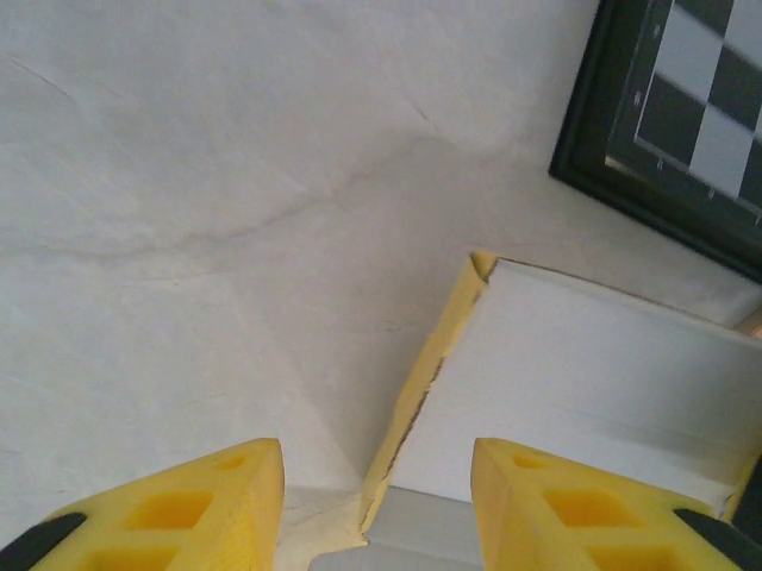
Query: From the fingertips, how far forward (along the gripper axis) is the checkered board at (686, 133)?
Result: 19.4 centimeters.
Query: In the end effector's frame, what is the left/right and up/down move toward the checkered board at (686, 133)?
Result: 16.9 centimeters to the right, 3.7 centimeters up.
